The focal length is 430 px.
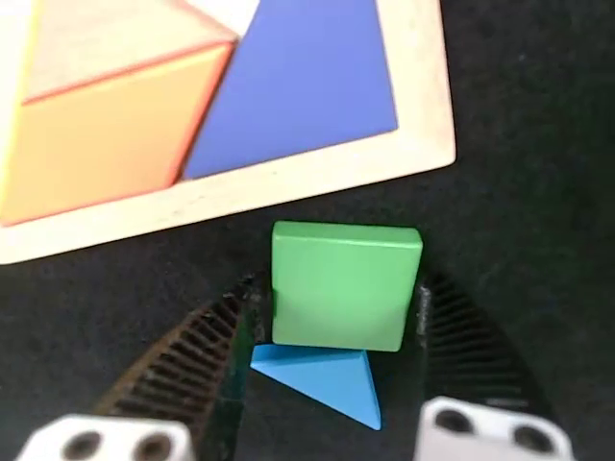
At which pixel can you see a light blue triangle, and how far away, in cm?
[323,376], 12.2 cm

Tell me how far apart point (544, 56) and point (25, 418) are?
0.682 ft

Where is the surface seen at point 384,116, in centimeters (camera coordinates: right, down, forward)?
(1.4, -2.4, 9.2)

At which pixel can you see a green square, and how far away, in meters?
(342,284), 0.109 meters

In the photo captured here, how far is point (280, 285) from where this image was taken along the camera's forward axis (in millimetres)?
112

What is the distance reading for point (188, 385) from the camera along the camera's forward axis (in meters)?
0.09

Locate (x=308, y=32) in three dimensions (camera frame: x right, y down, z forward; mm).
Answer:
(-2, -39, 86)

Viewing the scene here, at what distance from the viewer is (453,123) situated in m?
0.09

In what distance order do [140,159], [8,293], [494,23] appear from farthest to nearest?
1. [8,293]
2. [140,159]
3. [494,23]

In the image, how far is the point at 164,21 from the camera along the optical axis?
0.09m

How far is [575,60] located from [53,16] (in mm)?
106

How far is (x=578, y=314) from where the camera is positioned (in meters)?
0.11

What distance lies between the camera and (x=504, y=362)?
89 mm

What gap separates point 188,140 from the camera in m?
0.10

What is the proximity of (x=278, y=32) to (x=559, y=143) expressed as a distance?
0.203 feet

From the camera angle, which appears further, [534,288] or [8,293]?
[8,293]

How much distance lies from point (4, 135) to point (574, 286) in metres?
0.14

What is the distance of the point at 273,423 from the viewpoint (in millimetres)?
148

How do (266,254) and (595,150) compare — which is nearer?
(595,150)
